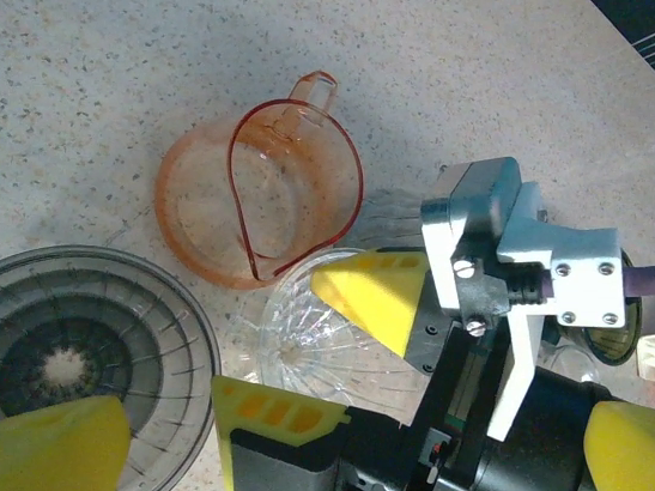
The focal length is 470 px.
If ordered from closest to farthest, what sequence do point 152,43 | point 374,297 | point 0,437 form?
point 0,437, point 374,297, point 152,43

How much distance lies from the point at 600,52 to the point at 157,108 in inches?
23.08

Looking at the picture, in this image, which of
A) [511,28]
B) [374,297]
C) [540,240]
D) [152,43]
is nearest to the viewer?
[540,240]

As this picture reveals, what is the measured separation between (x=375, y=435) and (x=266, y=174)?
212 millimetres

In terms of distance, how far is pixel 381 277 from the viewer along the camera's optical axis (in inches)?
8.67

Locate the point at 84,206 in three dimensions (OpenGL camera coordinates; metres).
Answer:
(-0.130, 0.021, -0.254)

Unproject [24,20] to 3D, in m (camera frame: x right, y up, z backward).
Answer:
(-0.158, 0.117, -0.251)

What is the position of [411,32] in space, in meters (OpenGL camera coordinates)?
(0.074, 0.186, -0.407)

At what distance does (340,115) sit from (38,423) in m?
0.310

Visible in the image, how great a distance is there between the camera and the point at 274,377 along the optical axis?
11.72 inches

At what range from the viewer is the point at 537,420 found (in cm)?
15.1

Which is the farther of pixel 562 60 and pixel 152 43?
pixel 562 60

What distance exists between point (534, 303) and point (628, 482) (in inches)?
2.14

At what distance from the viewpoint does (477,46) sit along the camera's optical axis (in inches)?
17.93

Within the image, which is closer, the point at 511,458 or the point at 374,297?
the point at 511,458

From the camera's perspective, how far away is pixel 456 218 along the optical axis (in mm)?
127

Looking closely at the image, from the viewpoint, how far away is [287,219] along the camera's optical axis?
318mm

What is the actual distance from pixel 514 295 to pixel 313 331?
0.201 meters

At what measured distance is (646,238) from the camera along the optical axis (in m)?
0.608

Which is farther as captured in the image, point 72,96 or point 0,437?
point 72,96

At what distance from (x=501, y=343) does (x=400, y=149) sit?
0.241 m

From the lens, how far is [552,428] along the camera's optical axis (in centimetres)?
15.0

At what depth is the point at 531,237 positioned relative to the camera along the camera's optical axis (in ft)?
0.411
